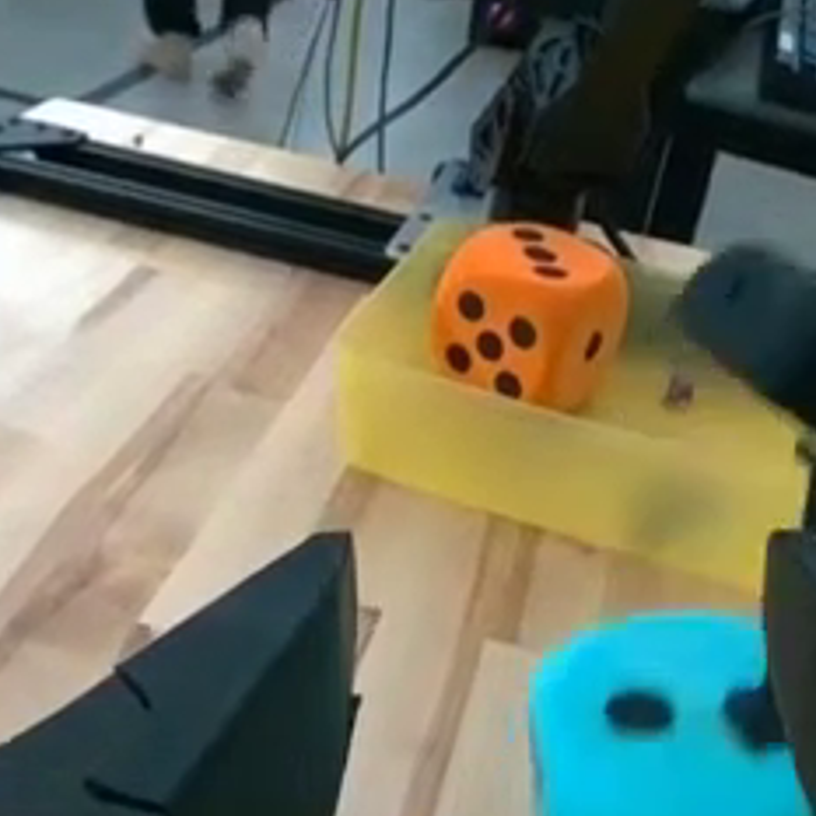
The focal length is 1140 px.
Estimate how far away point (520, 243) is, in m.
0.606
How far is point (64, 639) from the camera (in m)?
0.429
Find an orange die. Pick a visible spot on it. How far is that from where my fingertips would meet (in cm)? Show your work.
Where the fingertips would meet: at (574, 574), depth: about 11.0 cm
Orange die: at (530, 309), depth: about 57.1 cm
Forward = object depth - fingertip depth = 57.1 - 11.0 = 46.1 cm
Right of the fingertips: about 2.1 cm
Down from the fingertips: about -5.2 cm
Total distance = sqrt(forward^2 + right^2 + down^2) = sqrt(46.1^2 + 2.1^2 + (-5.2)^2) = 46.4 cm
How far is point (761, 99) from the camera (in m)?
1.016
